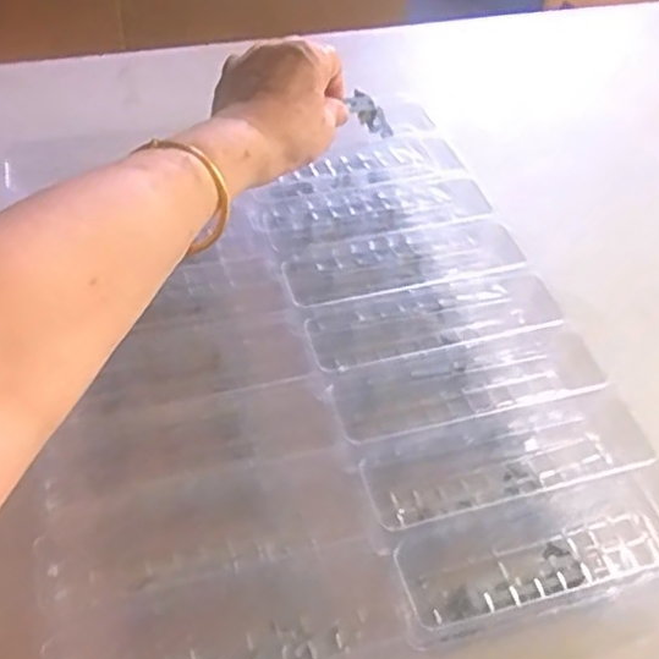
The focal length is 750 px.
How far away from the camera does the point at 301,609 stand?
1.237 feet

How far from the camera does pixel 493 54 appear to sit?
2.818ft

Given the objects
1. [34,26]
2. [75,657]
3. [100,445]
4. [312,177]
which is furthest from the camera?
[34,26]

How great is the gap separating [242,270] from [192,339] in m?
0.060

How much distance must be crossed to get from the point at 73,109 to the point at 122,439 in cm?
47.1

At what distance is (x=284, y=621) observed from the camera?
1.227 feet

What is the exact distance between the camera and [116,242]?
351 mm

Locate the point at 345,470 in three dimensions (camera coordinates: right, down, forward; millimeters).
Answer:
(9, 78, 416)

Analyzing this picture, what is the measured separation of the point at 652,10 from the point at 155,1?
1.170m

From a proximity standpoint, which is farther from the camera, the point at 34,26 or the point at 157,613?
the point at 34,26

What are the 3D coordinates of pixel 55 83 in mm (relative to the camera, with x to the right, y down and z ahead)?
(-284, -255, 777)

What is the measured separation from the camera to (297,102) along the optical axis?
0.475 m

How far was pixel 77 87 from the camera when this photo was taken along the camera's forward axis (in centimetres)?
78.2

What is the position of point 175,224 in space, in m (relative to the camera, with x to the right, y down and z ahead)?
(-0.081, -0.055, 0.392)

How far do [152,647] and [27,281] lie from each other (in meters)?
0.186

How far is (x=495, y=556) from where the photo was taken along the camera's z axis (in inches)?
15.73

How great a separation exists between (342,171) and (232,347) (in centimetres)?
19.6

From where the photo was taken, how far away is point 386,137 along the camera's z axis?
60.9 cm

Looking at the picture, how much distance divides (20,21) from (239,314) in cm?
146.1

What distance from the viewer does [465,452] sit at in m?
0.453

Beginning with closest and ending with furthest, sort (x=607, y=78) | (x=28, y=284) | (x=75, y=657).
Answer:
(x=28, y=284), (x=75, y=657), (x=607, y=78)
